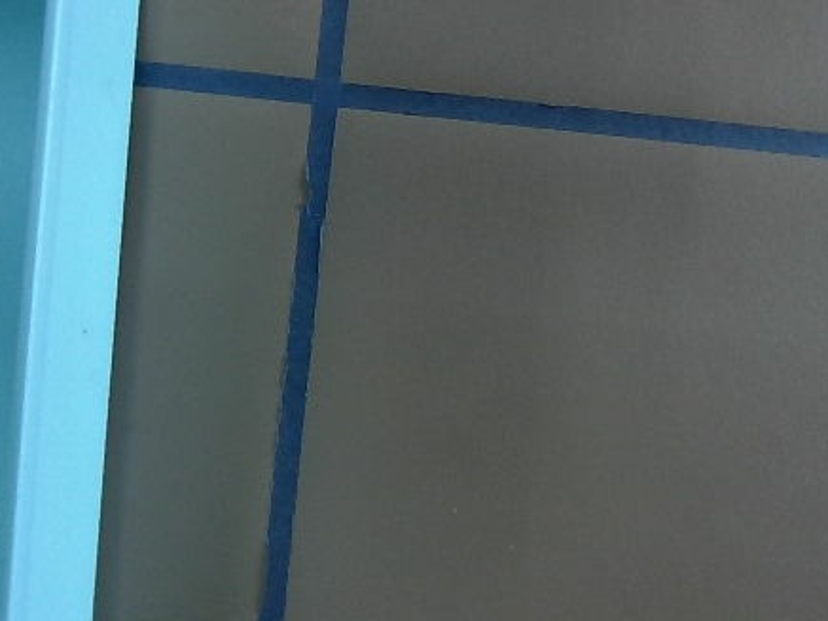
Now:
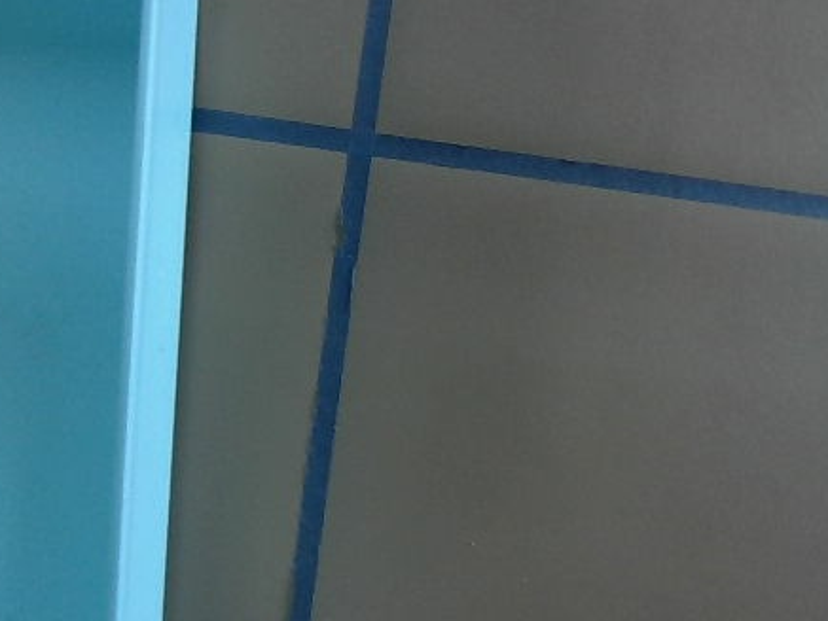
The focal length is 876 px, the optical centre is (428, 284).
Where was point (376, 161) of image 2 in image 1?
[342, 113]
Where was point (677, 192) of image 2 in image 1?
[665, 134]
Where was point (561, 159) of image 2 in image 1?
[540, 103]
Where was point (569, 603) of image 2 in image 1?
[560, 572]
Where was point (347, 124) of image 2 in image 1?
[310, 73]
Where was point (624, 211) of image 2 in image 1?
[609, 156]
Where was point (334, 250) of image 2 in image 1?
[301, 208]
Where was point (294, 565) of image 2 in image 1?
[270, 539]
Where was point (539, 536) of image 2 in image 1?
[527, 503]
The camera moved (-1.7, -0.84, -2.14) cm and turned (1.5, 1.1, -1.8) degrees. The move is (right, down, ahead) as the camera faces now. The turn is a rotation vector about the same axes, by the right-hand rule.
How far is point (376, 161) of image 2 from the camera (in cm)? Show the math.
Same point in image 1: (342, 113)
Lens distortion: small
Without the rotation = (342, 113) rotated by (-1.5, -1.1, 1.8) degrees = (330, 134)
Parallax in x = 330 - 376 = -46 px
Pixels from centre = 330 - 428 = -98 px
Depth = (focal length * move right - pixels from centre * move ahead) / parallax = (876 * (-1.7) - (-98) * (-2.14)) / (-46) = (-1489.2 - 209.72) / (-46) = -1698.92 / (-46) = 36.9 cm
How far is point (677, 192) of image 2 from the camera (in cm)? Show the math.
Same point in image 1: (665, 134)
Lens distortion: small
Without the rotation = (665, 134) rotated by (-1.5, -1.1, 1.8) degrees = (650, 165)
Parallax in x = 650 - 677 = -27 px
Pixels from centre = 650 - 428 = 222 px
Depth = (focal length * move right - pixels from centre * move ahead) / parallax = (876 * (-1.7) - 222 * (-2.14)) / (-27) = (-1489.2 - (-475.08)) / (-27) = -1014.12 / (-27) = 37.6 cm
